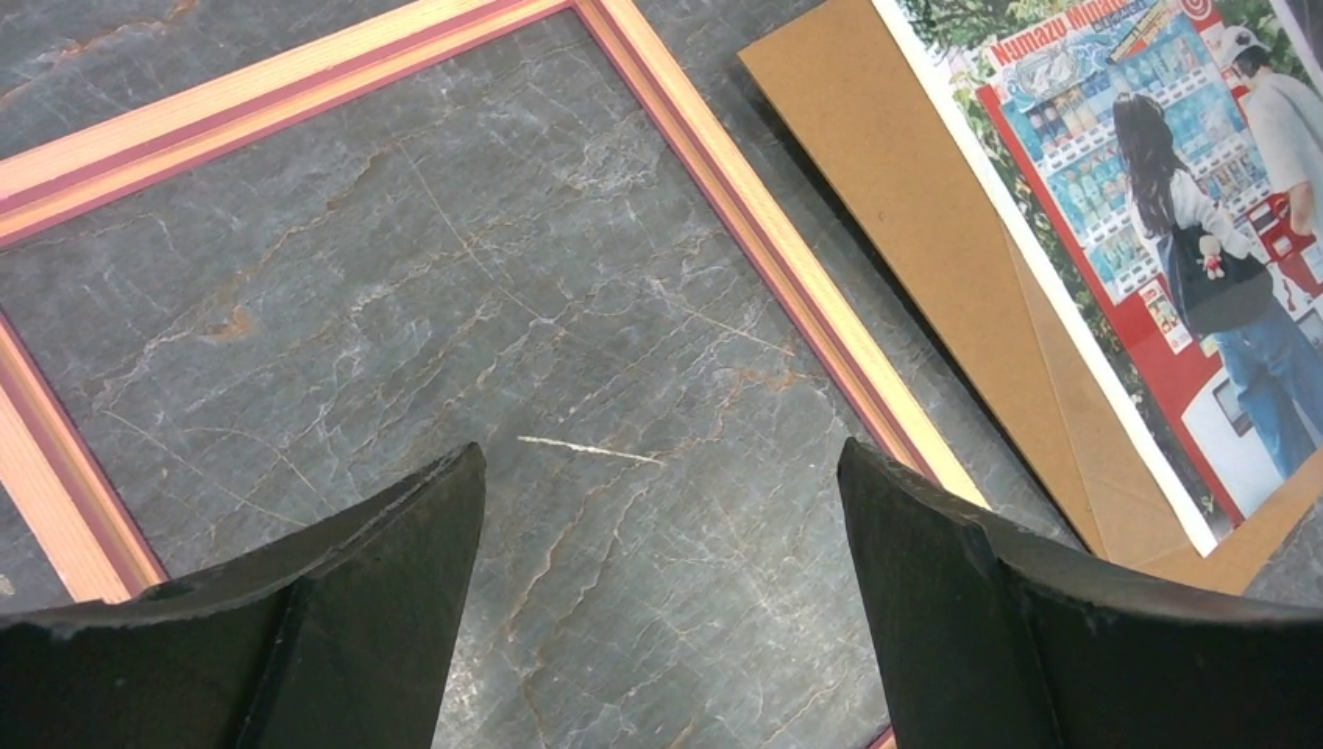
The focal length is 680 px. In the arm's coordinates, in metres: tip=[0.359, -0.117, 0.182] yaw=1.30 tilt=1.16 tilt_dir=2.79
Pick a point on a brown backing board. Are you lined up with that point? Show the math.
Brown backing board: at (829, 66)
Going straight down, the gripper lands at: (599, 515)
Gap right in the picture ≈ 0.114 m
Gap up in the picture ≈ 0.234 m
Picture right, in the arm's axes = (cos(yaw), sin(yaw)) = (cos(1.30), sin(1.30)) = (0.267, 0.964)
Picture up, in the arm's axes = (-sin(yaw), cos(yaw)) = (-0.964, 0.267)
Move = gap right * picture right + gap up * picture up = 0.114 * (0.267, 0.964) + 0.234 * (-0.964, 0.267) = (-0.195, 0.172) m
Target = tip + move = (0.359, -0.117) + (-0.195, 0.172) = (0.164, 0.055) m
Length of the move = sqrt((-0.195)^2 + 0.172^2) = 0.260 m
Lined up (within 0.02 m)? 0.260 >= 0.02, so no
